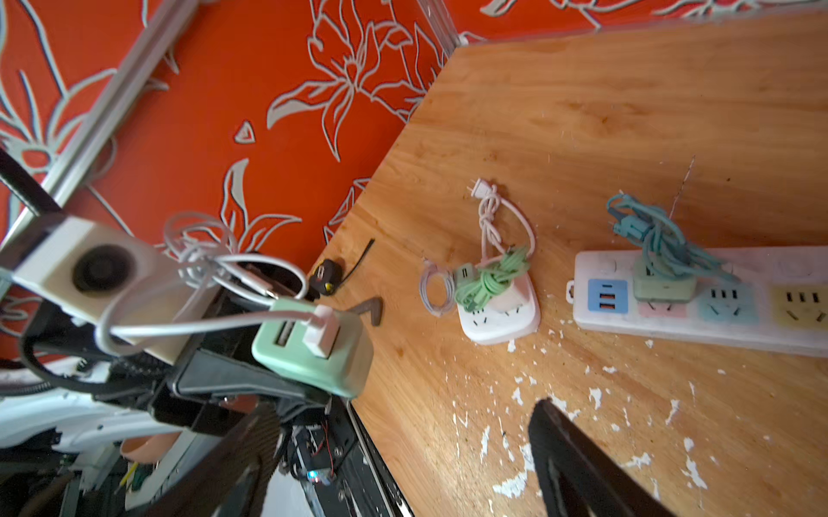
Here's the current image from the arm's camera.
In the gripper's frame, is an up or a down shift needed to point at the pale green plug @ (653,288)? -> down
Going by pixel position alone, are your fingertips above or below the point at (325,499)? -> above
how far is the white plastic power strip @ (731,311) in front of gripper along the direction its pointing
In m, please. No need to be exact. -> 0.13
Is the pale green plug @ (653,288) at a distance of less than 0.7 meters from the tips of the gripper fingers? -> yes
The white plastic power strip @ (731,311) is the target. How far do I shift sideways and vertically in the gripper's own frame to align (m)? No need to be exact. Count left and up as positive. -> -0.28, -0.07
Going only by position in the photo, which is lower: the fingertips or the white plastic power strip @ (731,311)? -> the fingertips
